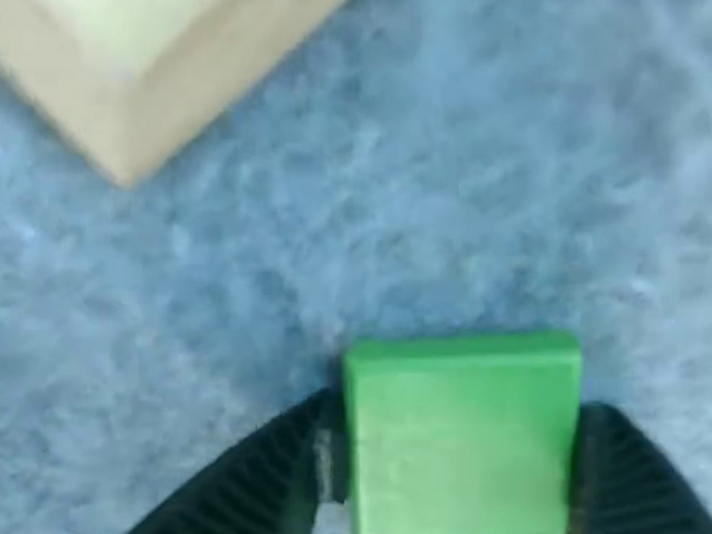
**Estimate the distance that separates the point at (169, 0) and the point at (560, 398).
A: 13.6cm
B: 7.2cm**
B: 7.2cm

**What's the distance from my viewpoint to the point at (256, 185)?
A: 28.7cm
B: 9.5cm
C: 16.5cm**
B: 9.5cm

**In the actual world, the point at (22, 145) is how far from the point at (376, 191)?
A: 4.7cm
B: 7.6cm**
A: 4.7cm

**What's the depth of the point at (22, 145) in this frame?
A: 9.6cm
B: 5.4cm**
A: 9.6cm

**Tell me how far it is between the point at (624, 224) and the point at (700, 388).
A: 0.9cm
B: 1.6cm
C: 5.6cm
D: 3.0cm**
D: 3.0cm

**Does the point at (700, 388) fall at a range of less than 20cm from the camera?
A: Yes
B: No**
A: Yes

**Give the depth of the point at (169, 0) relative to the camera.
A: 8.3cm
B: 22.0cm
C: 13.5cm**
A: 8.3cm

**please estimate depth for the point at (624, 224)
A: 5.6cm
B: 3.4cm
C: 9.2cm**
C: 9.2cm

